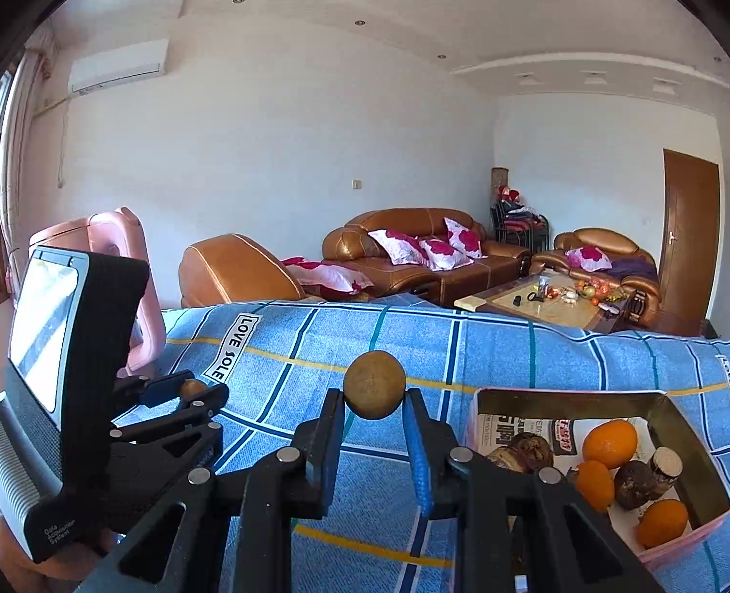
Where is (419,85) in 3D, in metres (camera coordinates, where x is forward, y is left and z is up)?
(2.814, -0.619, 2.505)

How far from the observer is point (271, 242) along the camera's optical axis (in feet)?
7.499

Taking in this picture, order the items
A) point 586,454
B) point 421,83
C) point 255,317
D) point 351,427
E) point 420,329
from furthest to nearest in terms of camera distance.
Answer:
1. point 421,83
2. point 255,317
3. point 420,329
4. point 351,427
5. point 586,454

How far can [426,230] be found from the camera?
2817 millimetres

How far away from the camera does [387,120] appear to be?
2.675 meters

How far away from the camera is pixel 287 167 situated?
2210 mm

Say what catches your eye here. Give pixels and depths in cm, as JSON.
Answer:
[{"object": "larger yellow-brown round fruit", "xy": [375, 384], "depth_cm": 11.2}, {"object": "coffee table", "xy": [551, 302], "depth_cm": 141.8}, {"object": "pink box", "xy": [512, 396], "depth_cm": 20.2}, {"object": "cloth-covered table", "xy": [561, 355], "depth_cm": 23.8}]

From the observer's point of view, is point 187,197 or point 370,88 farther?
point 370,88

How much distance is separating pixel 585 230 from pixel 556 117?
1745 millimetres

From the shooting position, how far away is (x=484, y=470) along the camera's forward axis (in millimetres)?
64

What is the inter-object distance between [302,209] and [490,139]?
10.614 ft

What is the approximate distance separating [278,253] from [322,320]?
7.072 ft

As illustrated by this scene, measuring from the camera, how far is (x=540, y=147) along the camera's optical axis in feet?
10.871

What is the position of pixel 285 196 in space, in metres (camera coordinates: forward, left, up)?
(2.270, 0.643, 0.824)

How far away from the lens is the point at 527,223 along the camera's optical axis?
324.5cm

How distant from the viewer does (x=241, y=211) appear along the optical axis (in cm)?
207.4

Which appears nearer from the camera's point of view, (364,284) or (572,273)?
(364,284)

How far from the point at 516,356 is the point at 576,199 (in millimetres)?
4158
